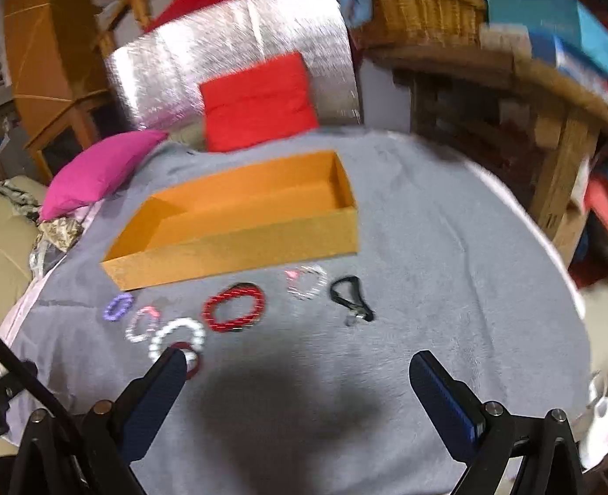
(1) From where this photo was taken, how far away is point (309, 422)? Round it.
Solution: about 18cm
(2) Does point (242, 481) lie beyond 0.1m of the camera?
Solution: yes
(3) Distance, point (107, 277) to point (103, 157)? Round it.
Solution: about 42cm
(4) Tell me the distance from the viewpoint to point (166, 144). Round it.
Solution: about 72cm
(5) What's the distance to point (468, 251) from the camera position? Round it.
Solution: about 29cm
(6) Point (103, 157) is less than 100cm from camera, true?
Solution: yes
